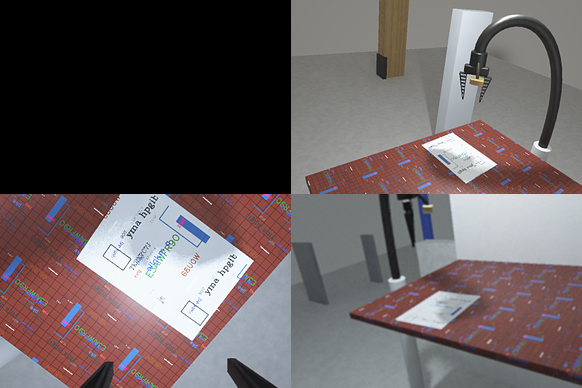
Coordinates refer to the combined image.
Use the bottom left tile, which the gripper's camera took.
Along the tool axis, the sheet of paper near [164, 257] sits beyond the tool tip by 257 millimeters.
